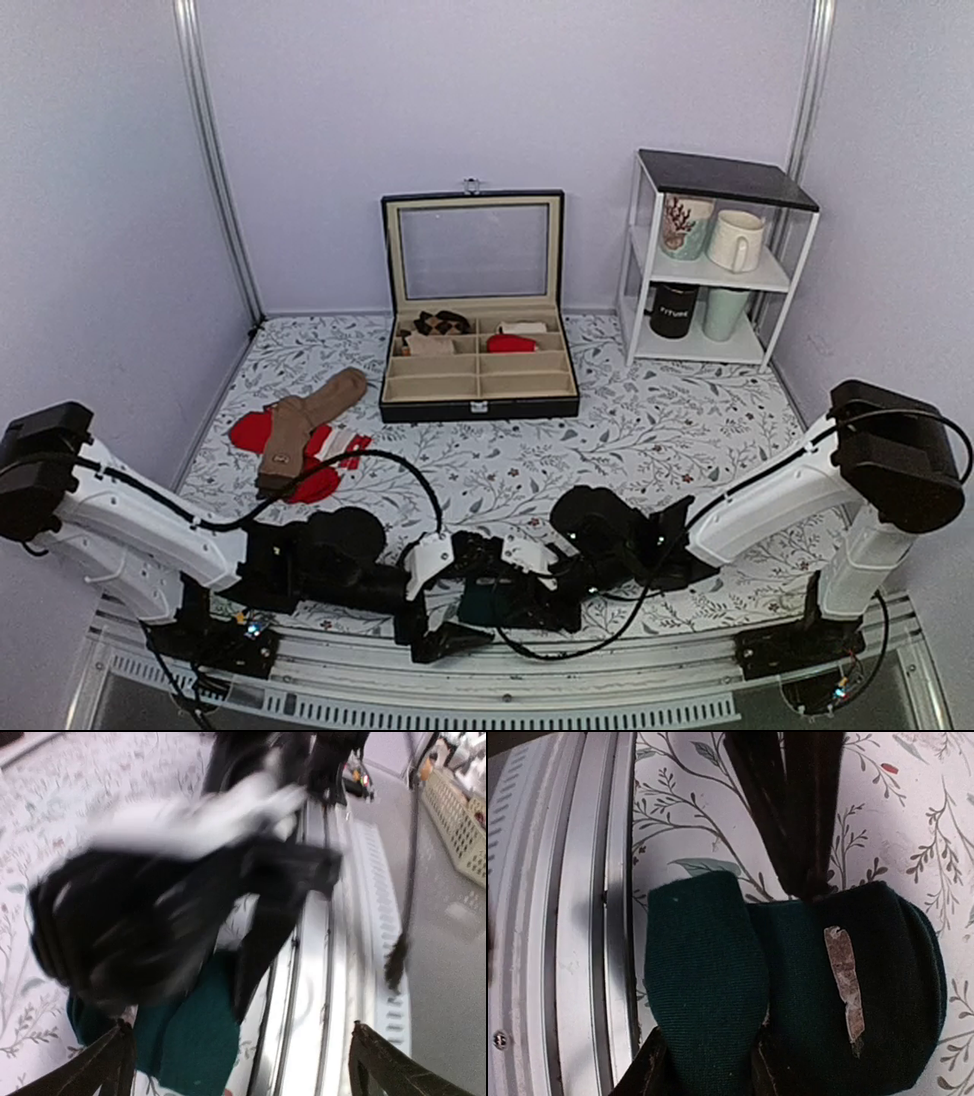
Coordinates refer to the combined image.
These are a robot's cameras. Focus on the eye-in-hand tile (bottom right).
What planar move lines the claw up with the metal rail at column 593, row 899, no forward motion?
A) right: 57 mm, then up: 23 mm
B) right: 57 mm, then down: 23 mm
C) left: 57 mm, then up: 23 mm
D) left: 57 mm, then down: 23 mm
C
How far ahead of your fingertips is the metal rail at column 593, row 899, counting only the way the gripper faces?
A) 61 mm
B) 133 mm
A
